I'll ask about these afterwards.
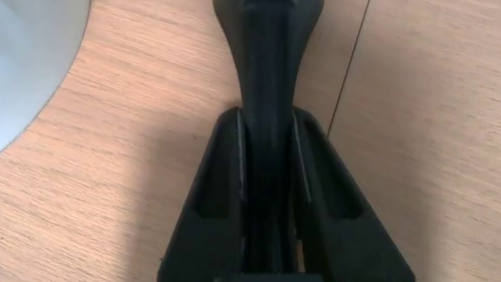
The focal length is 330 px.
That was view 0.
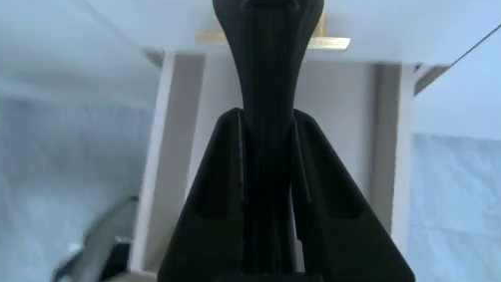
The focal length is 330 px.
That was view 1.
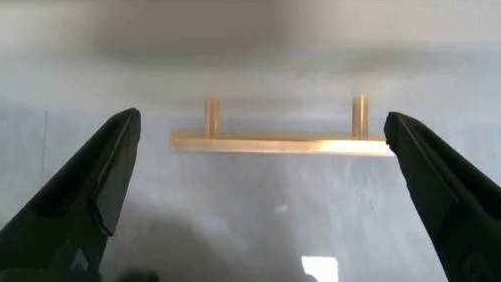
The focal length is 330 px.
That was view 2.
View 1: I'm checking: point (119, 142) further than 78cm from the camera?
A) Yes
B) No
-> A
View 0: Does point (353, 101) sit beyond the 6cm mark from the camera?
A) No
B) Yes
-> B
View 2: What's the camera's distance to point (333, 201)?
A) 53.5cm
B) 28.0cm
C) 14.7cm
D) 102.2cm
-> B
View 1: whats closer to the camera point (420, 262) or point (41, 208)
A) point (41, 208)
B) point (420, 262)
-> B
